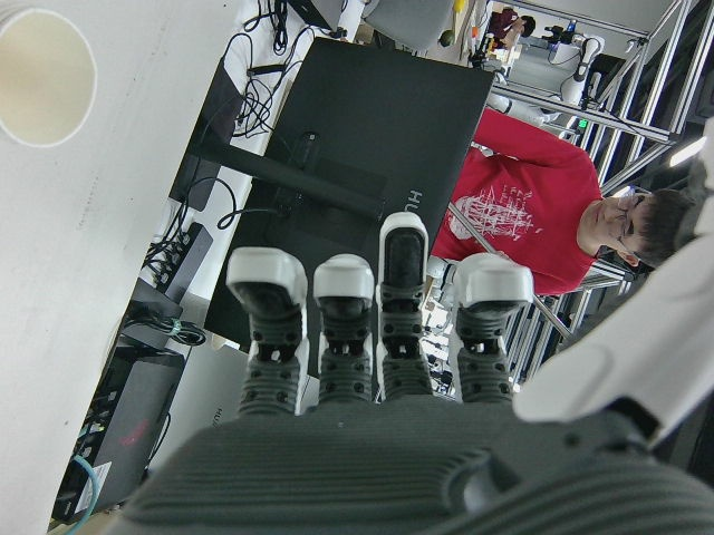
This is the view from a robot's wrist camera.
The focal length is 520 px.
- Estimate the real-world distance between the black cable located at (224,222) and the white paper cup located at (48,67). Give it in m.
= 0.680
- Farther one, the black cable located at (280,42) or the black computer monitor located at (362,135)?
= black cable
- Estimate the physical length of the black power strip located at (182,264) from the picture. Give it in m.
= 0.134
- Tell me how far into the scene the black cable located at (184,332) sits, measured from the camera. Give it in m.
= 0.836
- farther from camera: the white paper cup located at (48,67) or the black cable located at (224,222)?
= black cable
